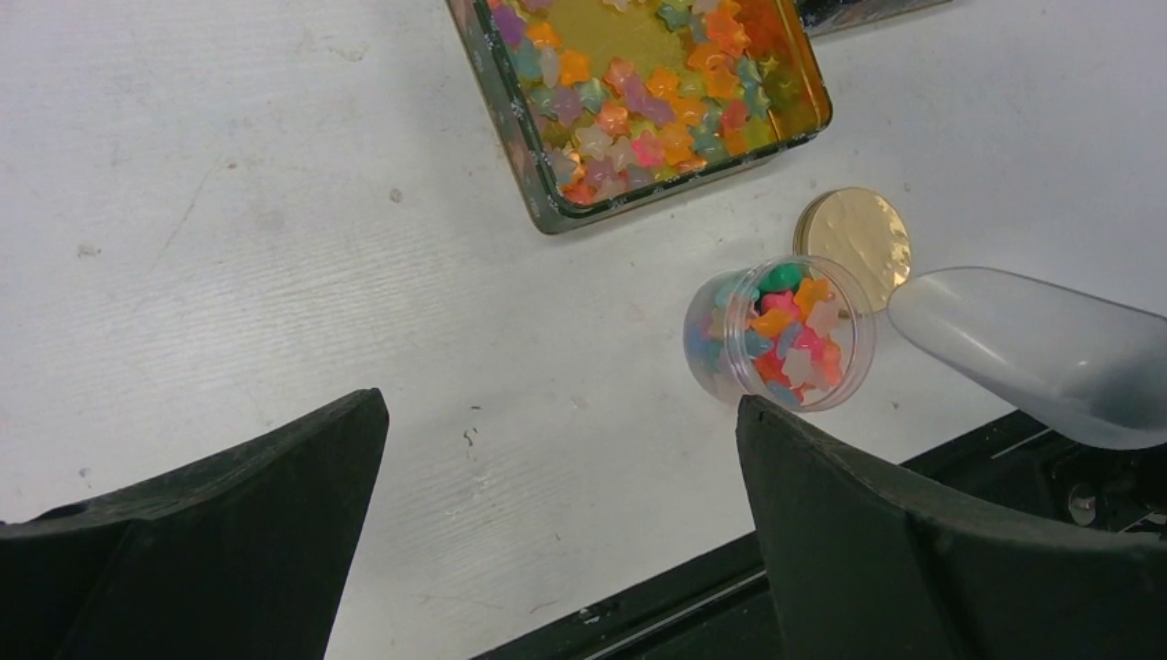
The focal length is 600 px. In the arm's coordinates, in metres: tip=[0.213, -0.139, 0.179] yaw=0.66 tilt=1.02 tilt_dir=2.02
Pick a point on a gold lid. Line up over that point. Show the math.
Gold lid: pixel (852, 233)
Where the gripper would land: (469, 399)
Error right in the image: about 0.237 m
Error up in the image: about 0.105 m
Image right, in the arm's axes = (cos(yaw), sin(yaw)) = (cos(0.66), sin(0.66)) = (0.790, 0.613)
Image up, in the arm's axes = (-sin(yaw), cos(yaw)) = (-0.613, 0.790)
Move = error right * image right + error up * image up = 0.237 * (0.790, 0.613) + 0.105 * (-0.613, 0.790) = (0.123, 0.228) m
New position = tip + move = (0.213, -0.139) + (0.123, 0.228) = (0.336, 0.089) m
Length of the move = sqrt(0.123^2 + 0.228^2) = 0.259 m
Already lined up (within 0.02 m)? 0.259 >= 0.02, so no
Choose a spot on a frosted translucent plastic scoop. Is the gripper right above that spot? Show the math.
Frosted translucent plastic scoop: pixel (1058, 349)
Where the gripper would land: (469, 399)
Error right in the image: about 0.215 m
Error up in the image: about 0.021 m
Image right, in the arm's axes = (cos(yaw), sin(yaw)) = (cos(0.66), sin(0.66)) = (0.790, 0.613)
Image up, in the arm's axes = (-sin(yaw), cos(yaw)) = (-0.613, 0.790)
Move = error right * image right + error up * image up = 0.215 * (0.790, 0.613) + 0.021 * (-0.613, 0.790) = (0.157, 0.148) m
New position = tip + move = (0.213, -0.139) + (0.157, 0.148) = (0.370, 0.009) m
Length of the move = sqrt(0.157^2 + 0.148^2) = 0.216 m
Lined up (within 0.02 m)? 0.216 >= 0.02, so no
